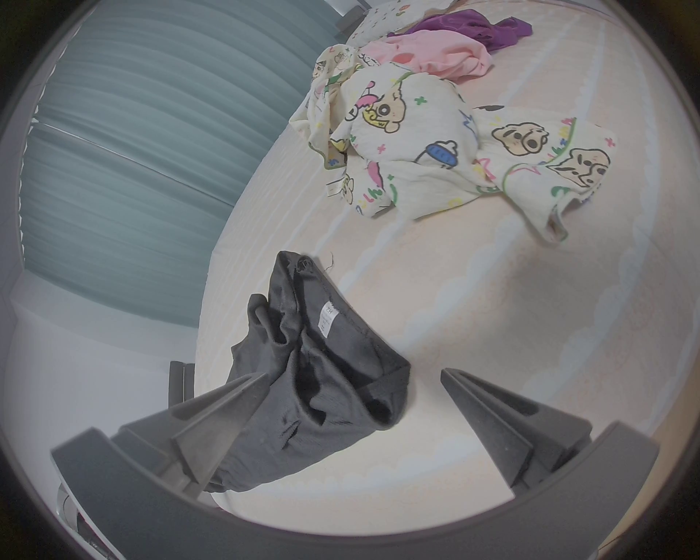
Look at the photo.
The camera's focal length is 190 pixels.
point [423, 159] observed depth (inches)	3.9
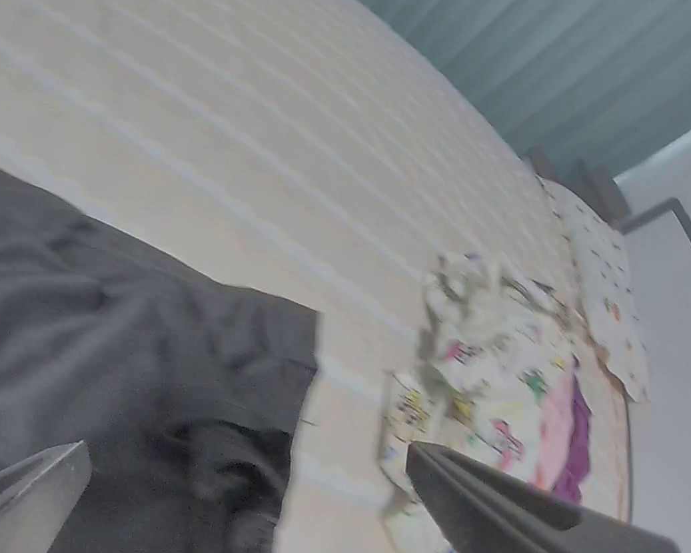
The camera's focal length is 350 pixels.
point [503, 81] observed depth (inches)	51.6
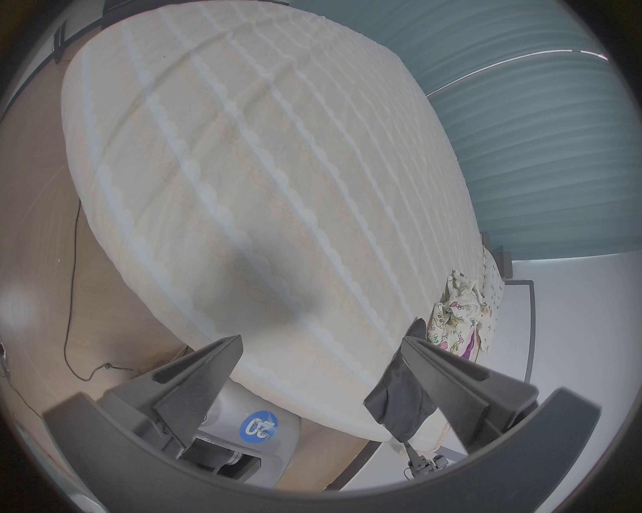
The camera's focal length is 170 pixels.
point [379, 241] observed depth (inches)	10.5
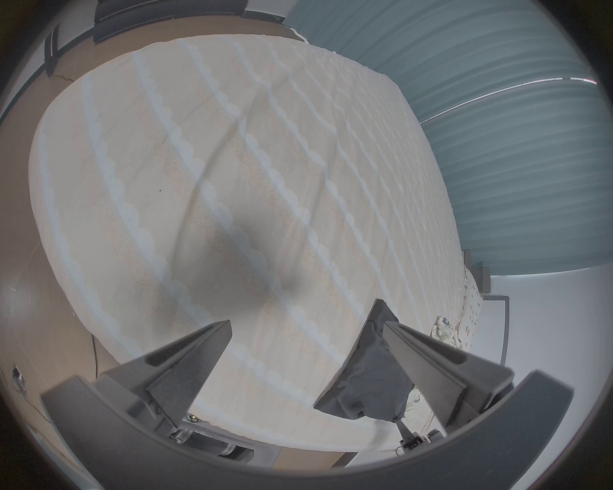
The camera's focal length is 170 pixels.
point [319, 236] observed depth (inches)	8.4
